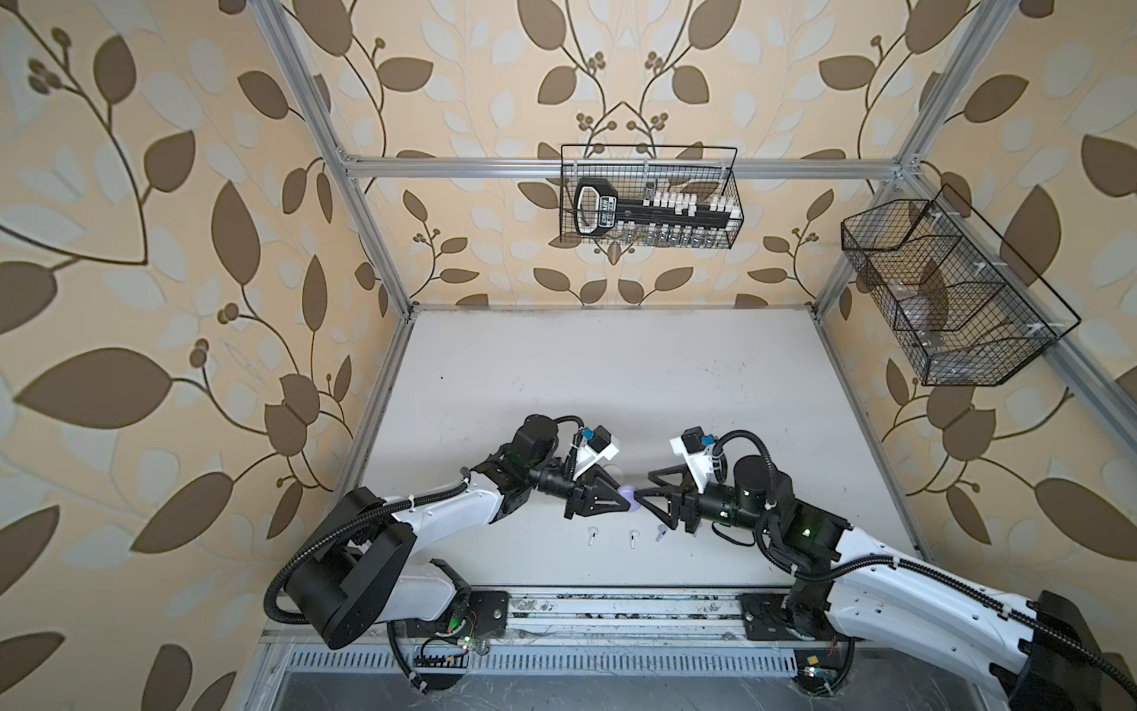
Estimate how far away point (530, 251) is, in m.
1.113
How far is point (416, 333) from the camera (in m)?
1.195
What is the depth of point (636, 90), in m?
0.831
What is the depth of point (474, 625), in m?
0.739
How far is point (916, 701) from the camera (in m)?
0.679
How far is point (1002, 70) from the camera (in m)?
0.726
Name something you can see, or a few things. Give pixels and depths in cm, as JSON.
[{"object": "black tool with white pieces", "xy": [599, 208], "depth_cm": 84.7}]
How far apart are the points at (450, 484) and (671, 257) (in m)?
0.808
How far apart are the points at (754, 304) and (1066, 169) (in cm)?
67.7
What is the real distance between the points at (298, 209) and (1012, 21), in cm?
127.8
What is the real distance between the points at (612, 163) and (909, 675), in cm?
104.8
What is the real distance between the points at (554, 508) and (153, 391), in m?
0.564
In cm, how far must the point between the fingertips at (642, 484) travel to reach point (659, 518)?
6.9
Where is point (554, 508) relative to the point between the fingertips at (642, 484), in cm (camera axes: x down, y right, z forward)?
3.1, -14.4, -2.4
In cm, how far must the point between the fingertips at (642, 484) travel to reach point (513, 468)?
21.5
